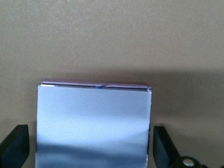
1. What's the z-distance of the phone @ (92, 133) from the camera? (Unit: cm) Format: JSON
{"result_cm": 13.7}
